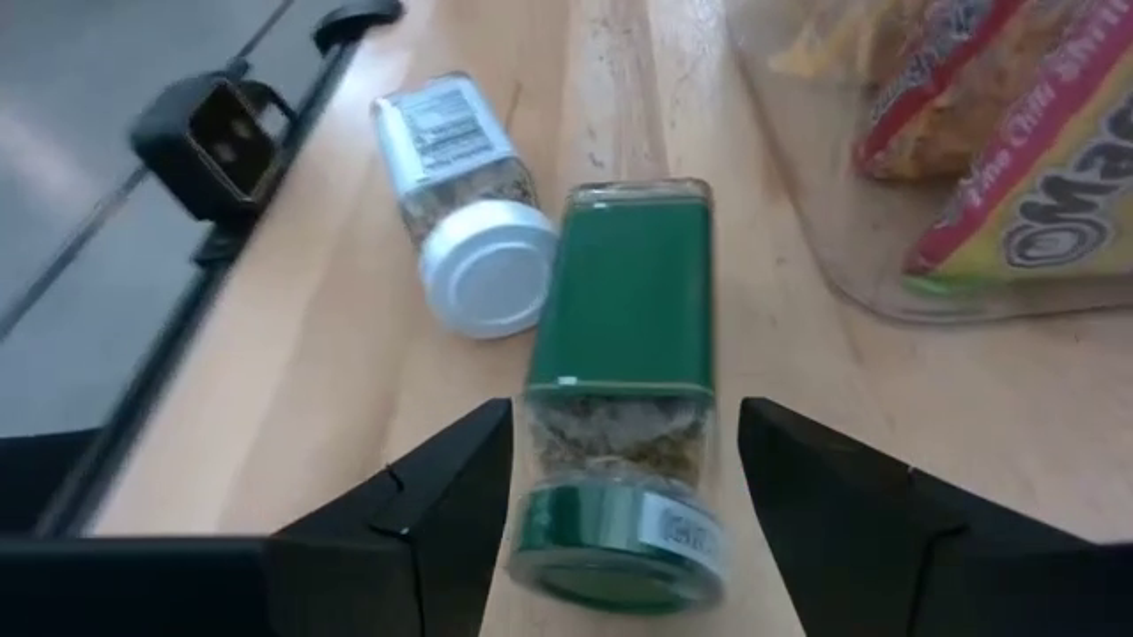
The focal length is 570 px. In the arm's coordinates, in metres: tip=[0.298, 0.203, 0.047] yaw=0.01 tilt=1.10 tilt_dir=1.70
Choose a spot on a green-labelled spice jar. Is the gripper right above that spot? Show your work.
Green-labelled spice jar: at (624, 337)
Where the gripper would land: (629, 430)
Gap right in the image ~ 0.000 m
Gap up in the image ~ 0.022 m
Image right, in the arm's axes = (cos(yaw), sin(yaw)) = (cos(0.01), sin(0.01)) = (1.000, 0.010)
Image up, in the arm's axes = (-sin(yaw), cos(yaw)) = (-0.010, 1.000)
Move = gap right * image right + gap up * image up = 0.000 * (1.000, 0.010) + 0.022 * (-0.010, 1.000) = (0.000, 0.022) m
Goal = tip + move = (0.298, 0.203) + (0.000, 0.022) = (0.298, 0.225) m
Length of the move = sqrt(0.000**2 + 0.022**2) = 0.022 m
Lined up (within 0.02 m)? 0.022 >= 0.02, so no
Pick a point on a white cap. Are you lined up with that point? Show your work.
White cap: at (487, 271)
Where the gripper would land: (629, 430)
Gap right in the image ~ -0.040 m
Gap up in the image ~ 0.065 m
Image right, in the arm's axes = (cos(yaw), sin(yaw)) = (cos(0.01), sin(0.01)) = (1.000, 0.010)
Image up, in the arm's axes = (-sin(yaw), cos(yaw)) = (-0.010, 1.000)
Move = gap right * image right + gap up * image up = -0.040 * (1.000, 0.010) + 0.065 * (-0.010, 1.000) = (-0.041, 0.065) m
Goal = tip + move = (0.298, 0.203) + (-0.041, 0.065) = (0.257, 0.268) m
Length of the move = sqrt((-0.041)**2 + 0.065**2) = 0.077 m
Lined up (within 0.02 m)? 0.077 >= 0.02, so no
